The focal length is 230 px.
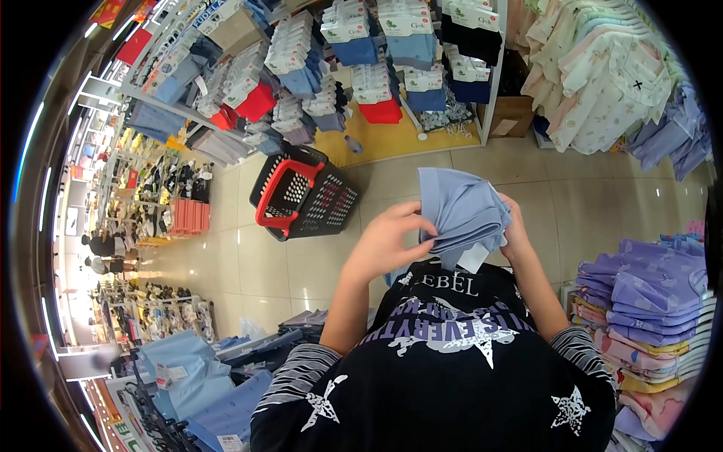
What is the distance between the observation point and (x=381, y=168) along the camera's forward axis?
139.8cm

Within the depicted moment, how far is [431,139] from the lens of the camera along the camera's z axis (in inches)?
50.49

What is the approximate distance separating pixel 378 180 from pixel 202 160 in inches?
95.35

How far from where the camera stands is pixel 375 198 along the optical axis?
1428 mm

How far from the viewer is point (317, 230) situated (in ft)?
3.809

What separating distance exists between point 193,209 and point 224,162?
50.53 inches

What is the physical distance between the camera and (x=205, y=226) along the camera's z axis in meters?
2.034

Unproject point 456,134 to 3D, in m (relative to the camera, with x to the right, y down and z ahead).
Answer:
(0.524, -0.616, 1.226)

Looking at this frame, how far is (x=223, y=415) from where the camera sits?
303mm

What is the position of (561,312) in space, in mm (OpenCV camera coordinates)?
(318, 125, 271)

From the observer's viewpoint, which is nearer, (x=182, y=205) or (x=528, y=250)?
(x=528, y=250)

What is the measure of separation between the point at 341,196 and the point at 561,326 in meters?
1.101

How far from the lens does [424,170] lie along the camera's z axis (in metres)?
0.316

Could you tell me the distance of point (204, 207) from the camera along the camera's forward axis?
201.6 cm

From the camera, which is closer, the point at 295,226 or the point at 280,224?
the point at 280,224

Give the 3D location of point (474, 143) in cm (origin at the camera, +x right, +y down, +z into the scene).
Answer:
(62.6, -55.7, 119.5)

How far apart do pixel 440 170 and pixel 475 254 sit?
0.139 meters

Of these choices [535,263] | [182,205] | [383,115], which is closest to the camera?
[535,263]

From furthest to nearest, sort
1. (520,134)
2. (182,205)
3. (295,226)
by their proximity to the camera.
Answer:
1. (182,205)
2. (520,134)
3. (295,226)

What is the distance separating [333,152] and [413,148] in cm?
53.8

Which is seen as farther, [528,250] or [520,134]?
[520,134]

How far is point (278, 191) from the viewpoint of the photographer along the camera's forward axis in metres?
1.257

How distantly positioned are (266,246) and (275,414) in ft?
5.691
